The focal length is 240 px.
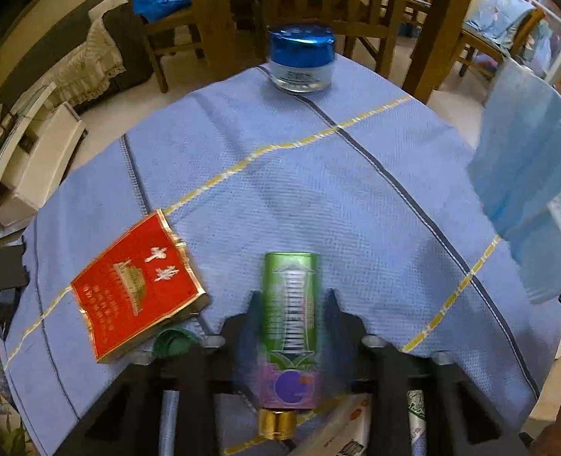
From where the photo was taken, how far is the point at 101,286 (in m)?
0.119

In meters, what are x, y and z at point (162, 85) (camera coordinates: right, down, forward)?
(-0.605, -0.727, 0.925)

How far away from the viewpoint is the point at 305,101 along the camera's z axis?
19.4 centimetres

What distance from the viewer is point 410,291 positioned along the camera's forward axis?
123 millimetres

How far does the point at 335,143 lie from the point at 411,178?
0.214 ft

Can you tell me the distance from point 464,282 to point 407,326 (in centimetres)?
5.6

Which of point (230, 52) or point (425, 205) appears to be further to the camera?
point (230, 52)

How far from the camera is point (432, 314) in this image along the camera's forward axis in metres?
0.116

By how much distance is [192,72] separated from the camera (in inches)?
39.90

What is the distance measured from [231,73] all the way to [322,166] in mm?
651

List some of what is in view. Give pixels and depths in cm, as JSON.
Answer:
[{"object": "blue tablecloth", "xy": [309, 190], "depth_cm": 15.3}, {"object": "green gum pack", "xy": [292, 320], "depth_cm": 10.2}, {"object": "red cigarette box", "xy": [136, 286], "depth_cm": 11.9}]

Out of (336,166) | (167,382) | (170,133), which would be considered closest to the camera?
(167,382)

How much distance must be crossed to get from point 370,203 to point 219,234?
0.329 ft

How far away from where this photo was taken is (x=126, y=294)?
11.7 centimetres

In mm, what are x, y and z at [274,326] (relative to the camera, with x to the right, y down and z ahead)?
(-3, 45, 100)

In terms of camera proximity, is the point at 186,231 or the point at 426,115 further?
the point at 426,115

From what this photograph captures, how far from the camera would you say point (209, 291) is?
13.0 centimetres

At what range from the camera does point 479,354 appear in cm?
9.8
